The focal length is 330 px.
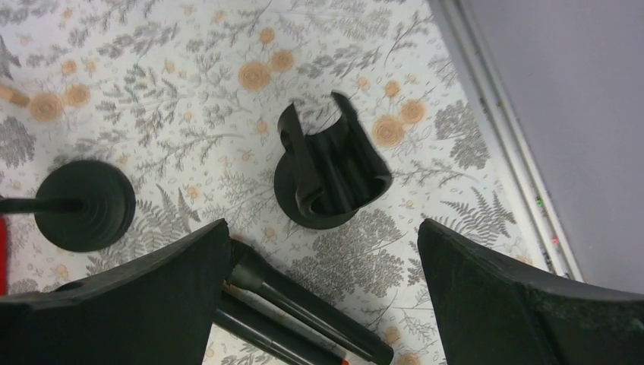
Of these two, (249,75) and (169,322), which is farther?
(249,75)

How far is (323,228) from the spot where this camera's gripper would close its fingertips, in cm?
25.1

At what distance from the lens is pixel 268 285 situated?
361 millimetres

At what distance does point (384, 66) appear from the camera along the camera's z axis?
0.417 meters

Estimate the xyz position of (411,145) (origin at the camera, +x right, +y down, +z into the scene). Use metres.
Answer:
(0.108, -0.051, 0.411)

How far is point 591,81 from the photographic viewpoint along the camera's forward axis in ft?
1.101

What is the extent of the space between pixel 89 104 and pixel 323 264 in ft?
1.160

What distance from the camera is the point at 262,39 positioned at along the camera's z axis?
41.6 cm

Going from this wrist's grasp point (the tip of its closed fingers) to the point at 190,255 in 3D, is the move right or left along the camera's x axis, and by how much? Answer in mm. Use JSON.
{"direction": "left", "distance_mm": 43}

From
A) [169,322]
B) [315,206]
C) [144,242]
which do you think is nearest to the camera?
[169,322]

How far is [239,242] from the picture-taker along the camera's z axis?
1.218 feet

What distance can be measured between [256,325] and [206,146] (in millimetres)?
220

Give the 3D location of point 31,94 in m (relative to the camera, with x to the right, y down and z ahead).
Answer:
(-0.366, -0.114, 0.406)

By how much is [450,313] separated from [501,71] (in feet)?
1.415

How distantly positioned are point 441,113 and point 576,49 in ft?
0.480

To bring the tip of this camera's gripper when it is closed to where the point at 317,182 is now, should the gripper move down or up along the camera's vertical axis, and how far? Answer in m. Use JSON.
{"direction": "up", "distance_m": 0.020}

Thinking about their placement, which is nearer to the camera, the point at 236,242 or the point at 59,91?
the point at 236,242

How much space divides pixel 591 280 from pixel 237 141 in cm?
49.3

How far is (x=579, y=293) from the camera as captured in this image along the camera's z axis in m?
0.065

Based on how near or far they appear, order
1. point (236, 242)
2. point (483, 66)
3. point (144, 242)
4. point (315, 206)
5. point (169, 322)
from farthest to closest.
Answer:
point (483, 66), point (144, 242), point (236, 242), point (315, 206), point (169, 322)

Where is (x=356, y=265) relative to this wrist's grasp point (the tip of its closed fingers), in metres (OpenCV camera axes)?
(0.039, 0.078, 0.251)

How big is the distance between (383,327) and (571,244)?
273 mm

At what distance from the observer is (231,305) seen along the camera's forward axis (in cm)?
36.2

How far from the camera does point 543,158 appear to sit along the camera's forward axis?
0.433 m

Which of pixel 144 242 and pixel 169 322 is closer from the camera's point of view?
pixel 169 322

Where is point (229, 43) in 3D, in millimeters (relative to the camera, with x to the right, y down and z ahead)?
(-121, -181, 415)

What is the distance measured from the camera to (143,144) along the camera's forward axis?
15.93 inches
